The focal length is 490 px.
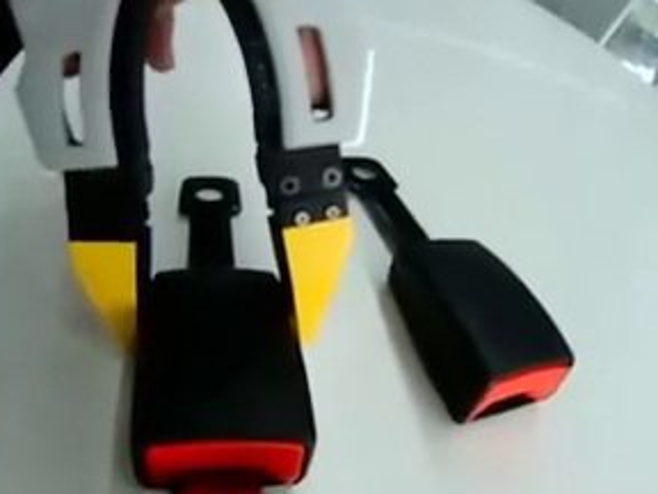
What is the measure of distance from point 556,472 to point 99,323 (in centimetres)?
18.2

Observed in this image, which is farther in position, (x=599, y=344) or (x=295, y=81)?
(x=599, y=344)

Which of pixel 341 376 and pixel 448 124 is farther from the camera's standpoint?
pixel 448 124

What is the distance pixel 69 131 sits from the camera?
0.123 meters

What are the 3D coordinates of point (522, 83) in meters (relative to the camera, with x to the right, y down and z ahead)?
(0.221, -0.192, 0.493)

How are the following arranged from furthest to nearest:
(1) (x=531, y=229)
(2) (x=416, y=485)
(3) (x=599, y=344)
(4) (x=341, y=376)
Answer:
(1) (x=531, y=229), (3) (x=599, y=344), (4) (x=341, y=376), (2) (x=416, y=485)

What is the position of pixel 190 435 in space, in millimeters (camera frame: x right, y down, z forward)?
(-34, 47, 111)

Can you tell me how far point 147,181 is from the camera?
0.141 meters

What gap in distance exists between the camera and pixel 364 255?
21.5 centimetres

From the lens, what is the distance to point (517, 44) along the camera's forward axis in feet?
2.172

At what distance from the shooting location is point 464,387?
0.502 feet

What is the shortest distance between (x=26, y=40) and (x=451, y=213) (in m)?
0.210

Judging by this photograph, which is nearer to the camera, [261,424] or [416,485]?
[261,424]

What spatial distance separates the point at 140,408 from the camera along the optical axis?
115 millimetres

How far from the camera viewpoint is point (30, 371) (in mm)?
139

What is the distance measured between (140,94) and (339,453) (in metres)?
0.126

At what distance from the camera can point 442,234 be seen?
9.46 inches

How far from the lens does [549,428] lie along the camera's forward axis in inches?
6.71

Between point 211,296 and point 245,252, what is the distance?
0.052 m

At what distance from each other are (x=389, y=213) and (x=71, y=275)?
146 millimetres

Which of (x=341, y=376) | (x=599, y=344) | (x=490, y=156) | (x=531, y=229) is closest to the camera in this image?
(x=341, y=376)

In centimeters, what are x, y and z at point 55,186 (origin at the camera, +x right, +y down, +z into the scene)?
(-13.2, -3.7, 21.5)
